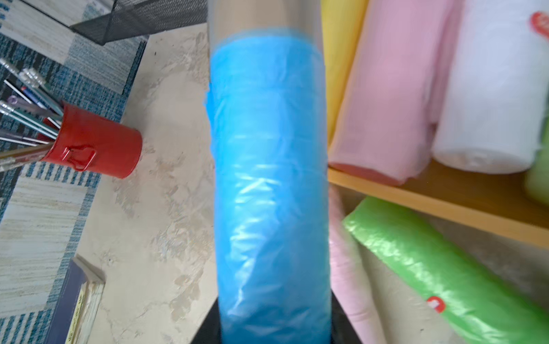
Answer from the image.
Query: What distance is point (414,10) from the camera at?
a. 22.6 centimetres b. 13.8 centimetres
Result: b.
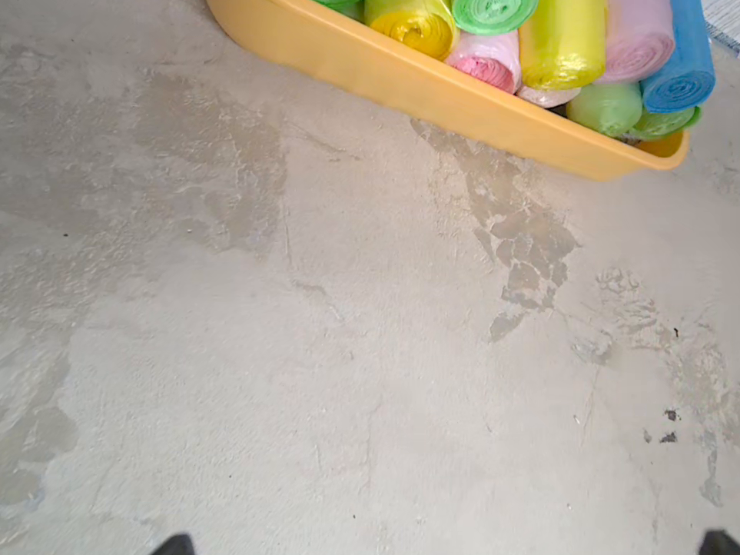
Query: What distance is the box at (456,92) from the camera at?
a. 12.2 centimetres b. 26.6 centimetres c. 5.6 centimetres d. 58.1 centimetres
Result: b.
